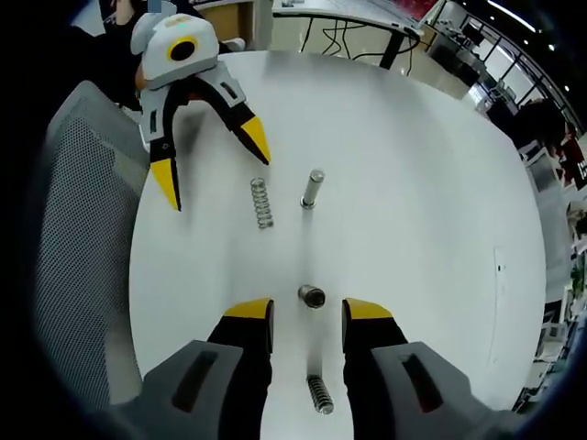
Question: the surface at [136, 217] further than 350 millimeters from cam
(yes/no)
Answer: no

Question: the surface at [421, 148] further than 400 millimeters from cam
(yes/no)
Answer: no

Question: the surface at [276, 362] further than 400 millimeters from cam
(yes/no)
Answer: no

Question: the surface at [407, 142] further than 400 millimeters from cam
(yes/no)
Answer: no

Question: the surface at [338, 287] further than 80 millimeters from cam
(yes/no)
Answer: yes

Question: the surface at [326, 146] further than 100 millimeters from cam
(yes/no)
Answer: yes

